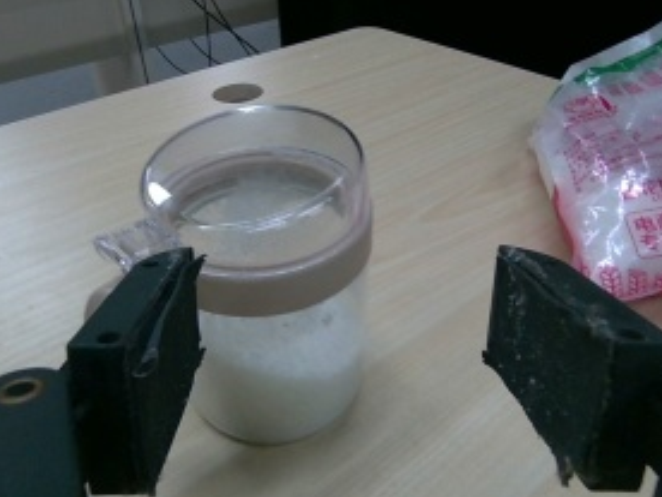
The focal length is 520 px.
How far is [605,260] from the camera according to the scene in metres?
0.261

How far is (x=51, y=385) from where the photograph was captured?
2.58 inches

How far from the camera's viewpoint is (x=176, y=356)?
0.086 meters

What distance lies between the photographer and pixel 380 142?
41.8 cm

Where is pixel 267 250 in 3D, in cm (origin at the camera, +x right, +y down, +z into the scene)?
(-1.9, 0.1, 15.7)

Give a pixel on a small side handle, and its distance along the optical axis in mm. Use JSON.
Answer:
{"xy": [128, 246], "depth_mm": 138}

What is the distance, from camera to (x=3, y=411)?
61mm

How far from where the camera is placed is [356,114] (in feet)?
1.512

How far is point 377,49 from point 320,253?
0.507 metres

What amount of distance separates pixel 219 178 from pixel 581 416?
0.145m

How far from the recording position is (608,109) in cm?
31.7

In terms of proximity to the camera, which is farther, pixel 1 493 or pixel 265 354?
pixel 265 354

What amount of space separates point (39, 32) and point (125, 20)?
0.813 feet

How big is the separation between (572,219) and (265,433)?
20.1 cm

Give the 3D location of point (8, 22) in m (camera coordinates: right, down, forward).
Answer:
(-0.880, -0.615, 1.360)

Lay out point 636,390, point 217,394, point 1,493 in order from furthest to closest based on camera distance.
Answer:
point 217,394 > point 636,390 > point 1,493

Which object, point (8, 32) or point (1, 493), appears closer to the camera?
point (1, 493)

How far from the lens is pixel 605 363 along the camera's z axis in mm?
72
